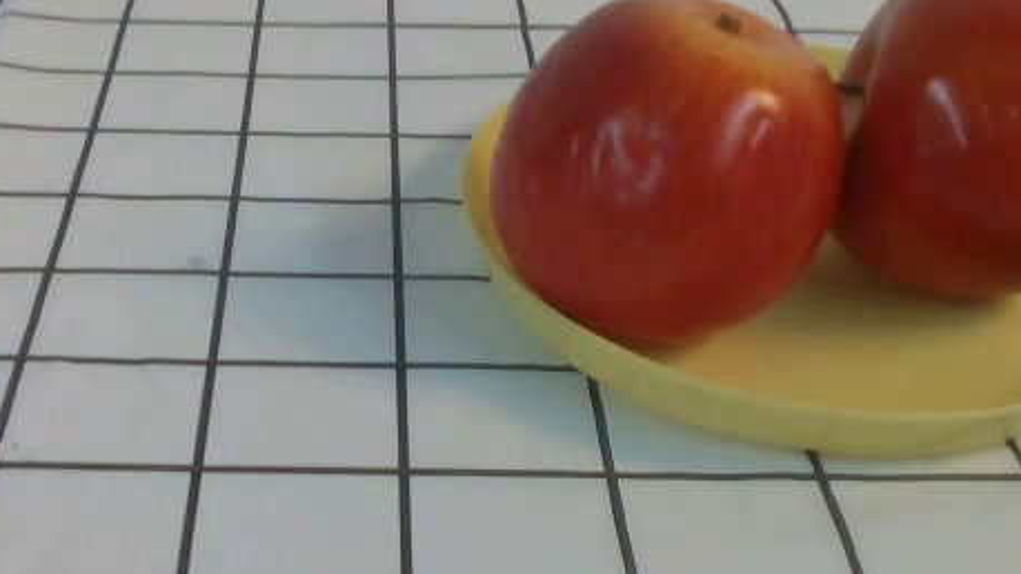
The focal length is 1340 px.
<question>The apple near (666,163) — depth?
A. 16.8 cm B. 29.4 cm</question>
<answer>B. 29.4 cm</answer>
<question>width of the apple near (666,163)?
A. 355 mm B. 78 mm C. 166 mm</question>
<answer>B. 78 mm</answer>
